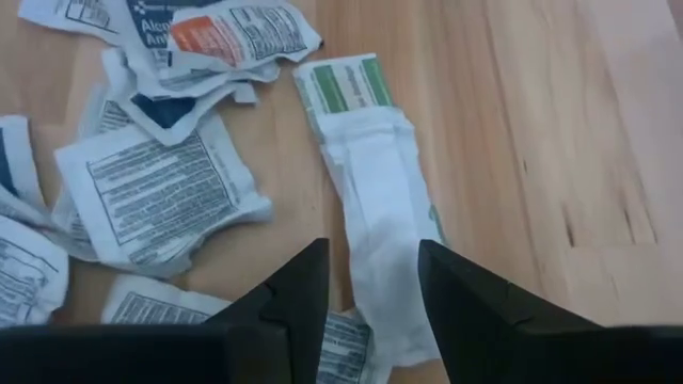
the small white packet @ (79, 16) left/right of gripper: Left
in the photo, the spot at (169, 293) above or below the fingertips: Below
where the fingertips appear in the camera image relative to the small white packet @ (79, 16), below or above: Below
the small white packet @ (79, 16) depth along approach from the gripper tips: 1.8 in
